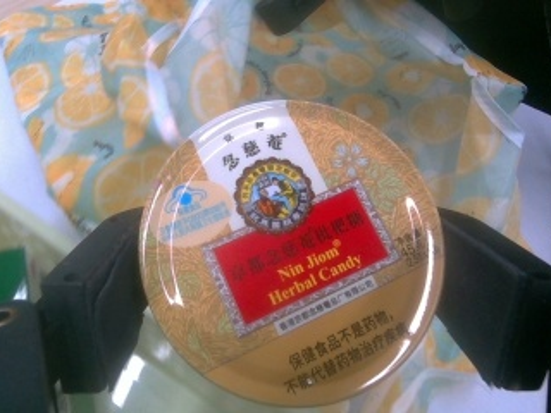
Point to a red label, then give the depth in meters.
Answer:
(290, 258), 0.073 meters

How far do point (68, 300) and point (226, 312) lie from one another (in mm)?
28

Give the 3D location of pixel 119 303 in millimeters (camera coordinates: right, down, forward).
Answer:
(-30, 19, 70)

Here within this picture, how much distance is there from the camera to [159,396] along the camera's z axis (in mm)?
189

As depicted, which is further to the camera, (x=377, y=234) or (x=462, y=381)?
(x=462, y=381)

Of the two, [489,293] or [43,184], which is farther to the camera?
[43,184]

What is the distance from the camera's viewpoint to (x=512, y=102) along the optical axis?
227mm

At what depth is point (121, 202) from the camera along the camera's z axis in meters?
0.199

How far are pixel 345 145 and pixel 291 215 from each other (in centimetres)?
1.9

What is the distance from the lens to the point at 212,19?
187 millimetres

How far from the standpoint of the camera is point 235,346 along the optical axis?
0.227 feet

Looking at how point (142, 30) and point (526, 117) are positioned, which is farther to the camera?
point (526, 117)

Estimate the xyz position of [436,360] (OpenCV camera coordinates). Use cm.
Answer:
(9.4, 9.1, 22.6)

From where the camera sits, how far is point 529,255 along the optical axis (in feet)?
0.241

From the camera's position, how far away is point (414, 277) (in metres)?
0.075

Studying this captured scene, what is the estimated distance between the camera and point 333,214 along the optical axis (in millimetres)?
76

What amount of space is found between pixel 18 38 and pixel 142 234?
308 mm

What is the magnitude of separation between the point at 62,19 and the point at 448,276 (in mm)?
378
